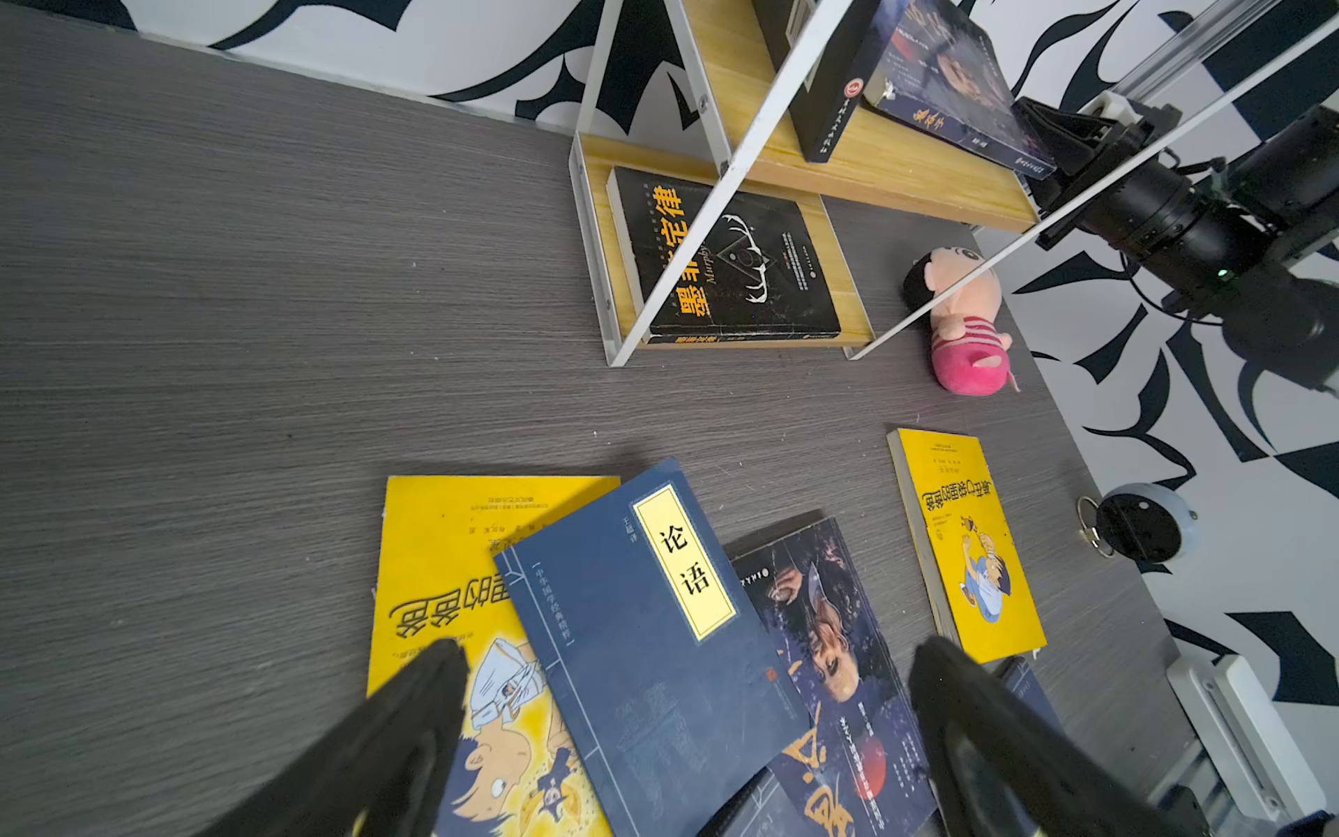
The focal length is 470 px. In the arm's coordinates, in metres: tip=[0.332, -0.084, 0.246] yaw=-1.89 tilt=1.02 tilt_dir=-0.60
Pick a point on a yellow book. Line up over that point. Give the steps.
Yellow book: pixel (434, 566)
Going straight down, the gripper lands at: (525, 672)
Error right in the image: about -0.059 m
Error up in the image: about 0.050 m
Image right, in the arm's axes = (cos(yaw), sin(yaw)) = (cos(-1.89), sin(-1.89)) = (-0.314, -0.949)
Image up, in the arm's axes = (-sin(yaw), cos(yaw)) = (0.949, -0.314)
Move = error right * image right + error up * image up = -0.059 * (-0.314, -0.949) + 0.050 * (0.949, -0.314) = (0.066, 0.040) m
Target = tip + move = (0.332, -0.084) + (0.066, 0.040) = (0.398, -0.044) m
Distance to move = sqrt(0.066^2 + 0.040^2) = 0.077 m
Lined up to begin with (within 0.02 m)? 0.077 >= 0.02, so no
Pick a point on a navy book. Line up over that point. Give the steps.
Navy book: pixel (653, 637)
Going straight down, the gripper lands at: (525, 672)
Error right in the image: about 0.073 m
Error up in the image: about 0.018 m
Image right, in the arm's axes = (cos(yaw), sin(yaw)) = (cos(-1.89), sin(-1.89)) = (-0.314, -0.949)
Image up, in the arm's axes = (-sin(yaw), cos(yaw)) = (0.949, -0.314)
Move = error right * image right + error up * image up = 0.073 * (-0.314, -0.949) + 0.018 * (0.949, -0.314) = (-0.006, -0.075) m
Target = tip + move = (0.332, -0.084) + (-0.006, -0.075) = (0.326, -0.159) m
Distance to move = sqrt((-0.006)^2 + (-0.075)^2) = 0.075 m
Lined up to begin with (within 0.02 m)? 0.075 >= 0.02, so no
